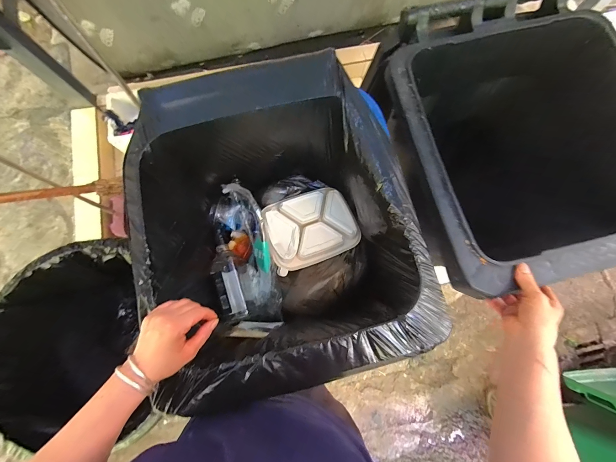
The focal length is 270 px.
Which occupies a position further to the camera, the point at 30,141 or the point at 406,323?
the point at 30,141

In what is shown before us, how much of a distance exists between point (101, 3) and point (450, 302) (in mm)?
1937

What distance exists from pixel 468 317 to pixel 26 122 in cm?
245.8

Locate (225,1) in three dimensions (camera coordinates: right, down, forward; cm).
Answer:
(-35.5, -98.8, 117.1)

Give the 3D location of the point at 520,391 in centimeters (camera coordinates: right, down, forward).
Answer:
(28.0, 21.3, 36.0)

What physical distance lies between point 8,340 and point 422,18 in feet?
4.040

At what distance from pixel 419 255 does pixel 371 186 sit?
143mm

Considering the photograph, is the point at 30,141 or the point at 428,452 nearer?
the point at 428,452

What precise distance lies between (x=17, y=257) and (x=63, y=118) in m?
0.733

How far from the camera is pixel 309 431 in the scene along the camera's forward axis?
1.137 ft

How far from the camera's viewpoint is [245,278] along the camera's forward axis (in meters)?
0.711

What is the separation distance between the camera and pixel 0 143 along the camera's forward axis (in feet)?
5.007

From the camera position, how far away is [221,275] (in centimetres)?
65.2

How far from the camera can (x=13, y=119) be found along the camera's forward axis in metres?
1.494

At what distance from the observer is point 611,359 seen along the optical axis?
1.214 metres

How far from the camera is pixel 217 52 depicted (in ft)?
4.708

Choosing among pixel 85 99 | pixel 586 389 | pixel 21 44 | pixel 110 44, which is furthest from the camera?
pixel 85 99

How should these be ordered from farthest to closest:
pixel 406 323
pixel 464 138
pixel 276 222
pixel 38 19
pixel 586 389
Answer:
pixel 38 19 → pixel 586 389 → pixel 464 138 → pixel 276 222 → pixel 406 323

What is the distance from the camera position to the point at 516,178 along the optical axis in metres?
0.704

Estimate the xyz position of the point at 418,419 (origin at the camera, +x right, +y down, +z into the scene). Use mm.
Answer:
(495, 847, 1220)

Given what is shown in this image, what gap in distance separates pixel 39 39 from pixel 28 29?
57mm

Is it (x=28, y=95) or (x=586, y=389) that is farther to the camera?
(x=28, y=95)

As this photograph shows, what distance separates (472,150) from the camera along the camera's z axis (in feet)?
2.486
